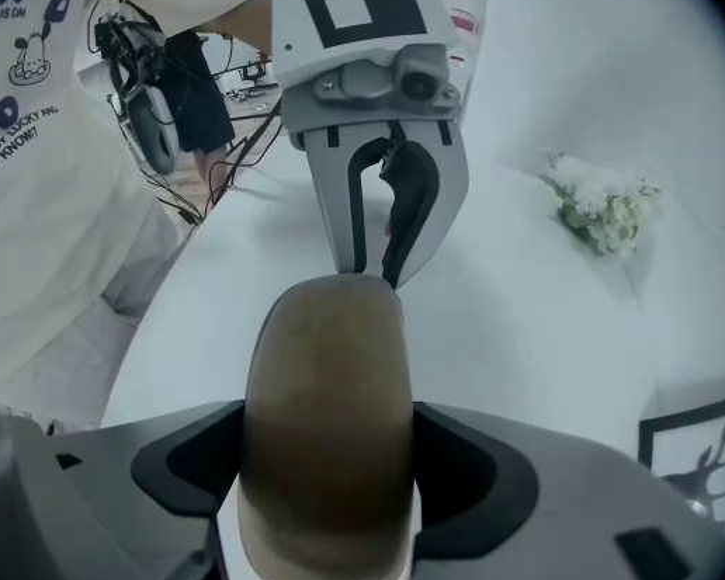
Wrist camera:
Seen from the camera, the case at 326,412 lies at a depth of 3.0 inches.
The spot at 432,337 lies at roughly 6.0 inches from the camera.
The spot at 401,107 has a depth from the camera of 3.9 inches.
